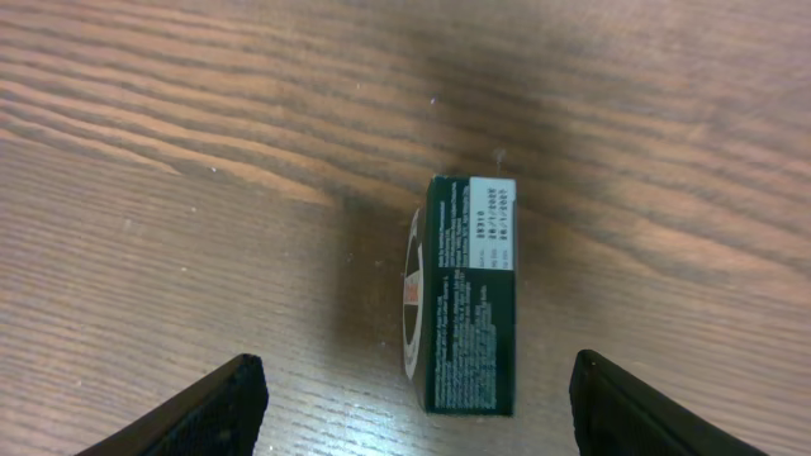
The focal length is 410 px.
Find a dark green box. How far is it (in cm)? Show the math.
Position in the image: (460, 260)
Edge pixels: (458, 413), (461, 177)
Apparent size = √((461 - 458)² + (413 - 177)²) = 236 px
Real size ≈ 6.0 cm
Distance from the camera = focal length · real size / apparent size = 410 · 6.0 / 236 = 10.4 cm
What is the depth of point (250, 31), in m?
0.20
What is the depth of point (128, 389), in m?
0.17
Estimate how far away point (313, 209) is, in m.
0.18
